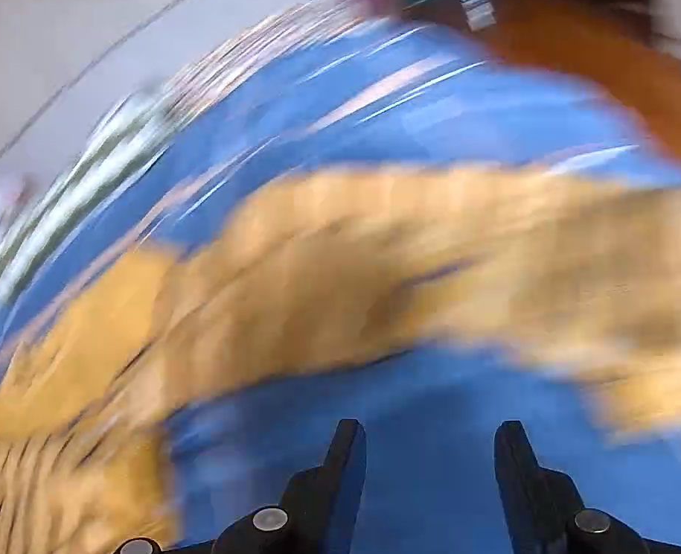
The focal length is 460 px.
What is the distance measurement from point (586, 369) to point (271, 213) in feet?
0.742

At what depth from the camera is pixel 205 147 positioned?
489mm

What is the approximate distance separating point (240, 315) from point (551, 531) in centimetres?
20.7

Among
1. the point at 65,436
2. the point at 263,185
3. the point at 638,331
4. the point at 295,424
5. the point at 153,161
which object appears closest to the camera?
the point at 638,331

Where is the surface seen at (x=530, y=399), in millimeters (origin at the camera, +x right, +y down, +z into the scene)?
(64, 42, 143)

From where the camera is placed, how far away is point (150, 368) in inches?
10.23

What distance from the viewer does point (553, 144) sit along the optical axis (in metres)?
0.226

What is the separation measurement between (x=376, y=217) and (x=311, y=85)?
30.0cm

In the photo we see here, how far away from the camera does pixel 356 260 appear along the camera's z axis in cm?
22.4

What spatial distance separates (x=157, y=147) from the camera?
0.569m

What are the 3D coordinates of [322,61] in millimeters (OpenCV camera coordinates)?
(-32, -267, 527)

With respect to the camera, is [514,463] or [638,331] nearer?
[514,463]

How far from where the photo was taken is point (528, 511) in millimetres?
71

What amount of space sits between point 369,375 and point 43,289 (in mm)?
527

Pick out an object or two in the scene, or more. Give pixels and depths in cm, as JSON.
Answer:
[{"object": "sweater", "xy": [437, 269], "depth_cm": 19.3}, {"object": "sheet", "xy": [437, 506], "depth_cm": 13.5}]

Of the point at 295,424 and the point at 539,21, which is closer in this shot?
the point at 295,424

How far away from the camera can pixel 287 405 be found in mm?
194

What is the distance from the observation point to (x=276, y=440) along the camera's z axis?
0.611 feet
